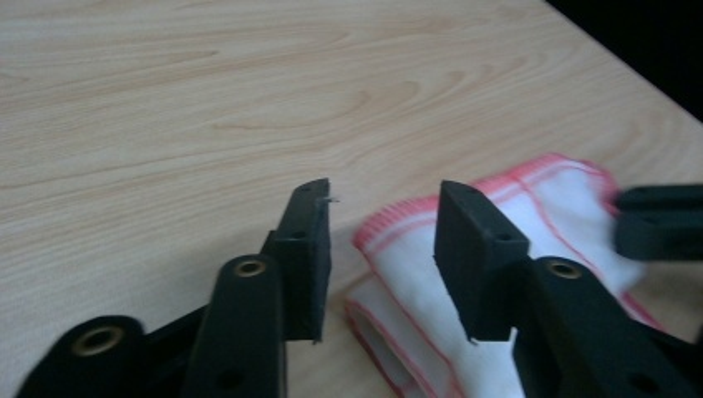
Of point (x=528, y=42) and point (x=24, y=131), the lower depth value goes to point (x=24, y=131).
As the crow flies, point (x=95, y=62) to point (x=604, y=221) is 26 cm.
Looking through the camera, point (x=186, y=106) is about 19 cm away.
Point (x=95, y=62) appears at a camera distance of 19 cm.
